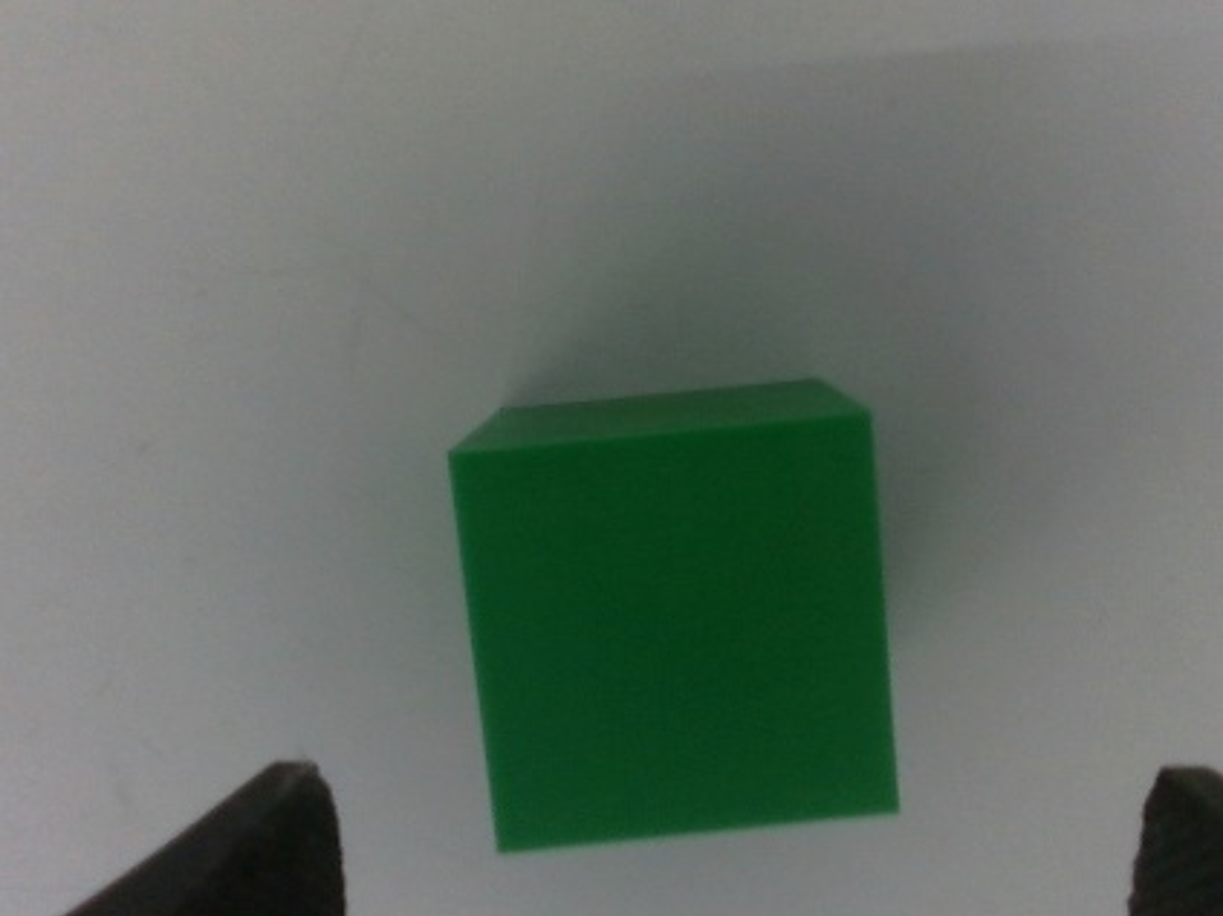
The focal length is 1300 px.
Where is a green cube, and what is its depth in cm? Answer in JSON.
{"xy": [666, 512], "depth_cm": 14.8}
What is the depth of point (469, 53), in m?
0.190
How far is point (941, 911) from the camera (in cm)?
21.2
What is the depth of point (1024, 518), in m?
0.202
